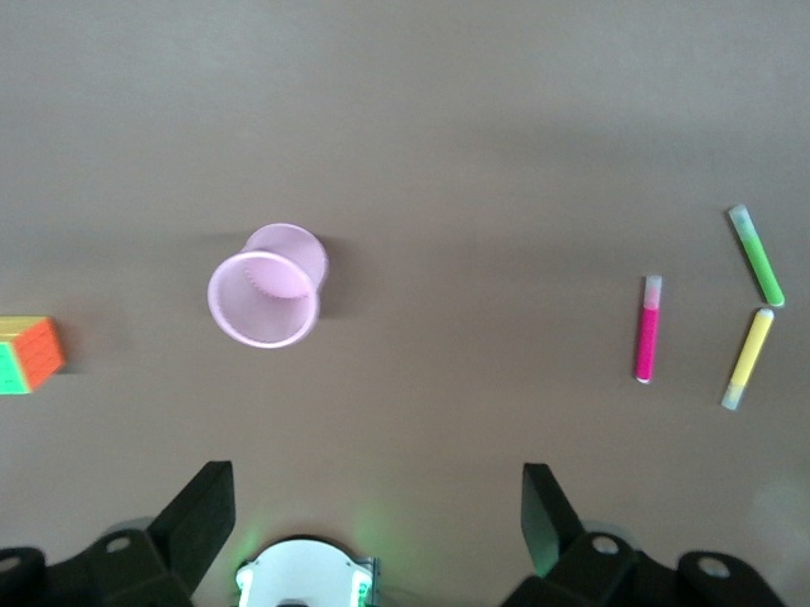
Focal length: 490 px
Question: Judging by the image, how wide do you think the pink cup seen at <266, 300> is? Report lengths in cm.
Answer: 8.7 centimetres, roughly.

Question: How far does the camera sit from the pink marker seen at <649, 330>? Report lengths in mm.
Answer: 541 millimetres or so.

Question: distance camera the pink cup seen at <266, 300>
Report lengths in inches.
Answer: Its depth is about 19.7 inches.

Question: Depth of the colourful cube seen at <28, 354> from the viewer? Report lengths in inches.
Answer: The colourful cube seen at <28, 354> sits about 19.4 inches away.

